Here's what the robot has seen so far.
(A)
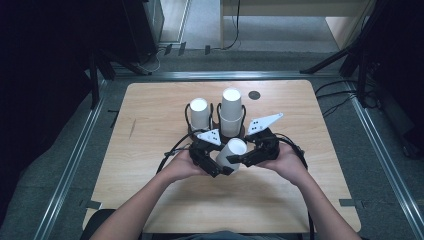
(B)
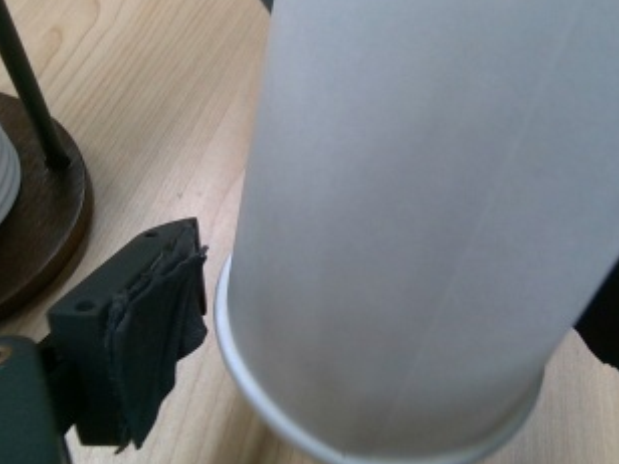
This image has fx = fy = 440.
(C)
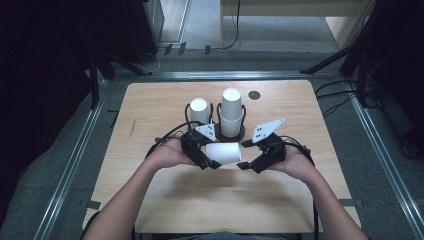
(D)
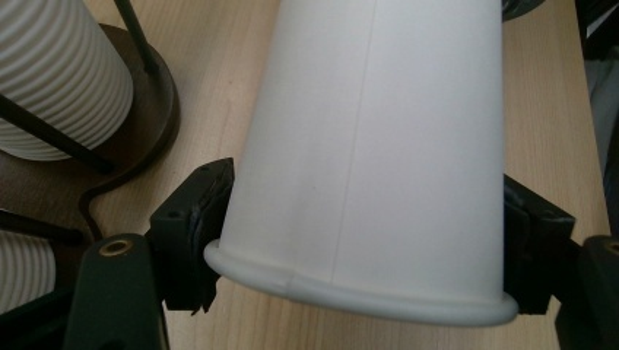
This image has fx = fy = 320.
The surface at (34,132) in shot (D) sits 11.6 cm from the camera.
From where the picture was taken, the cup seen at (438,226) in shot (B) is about 5.4 cm away.
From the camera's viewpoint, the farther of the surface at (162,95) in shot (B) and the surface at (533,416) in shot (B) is the surface at (162,95) in shot (B).
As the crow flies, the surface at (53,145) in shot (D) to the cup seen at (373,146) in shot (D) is 13.7 cm.
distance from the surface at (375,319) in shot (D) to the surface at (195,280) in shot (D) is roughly 12.9 cm
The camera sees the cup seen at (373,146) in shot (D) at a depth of 5.4 cm.
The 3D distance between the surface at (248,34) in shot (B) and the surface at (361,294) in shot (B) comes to 22.6 cm.
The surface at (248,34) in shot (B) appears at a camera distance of 24.9 cm.
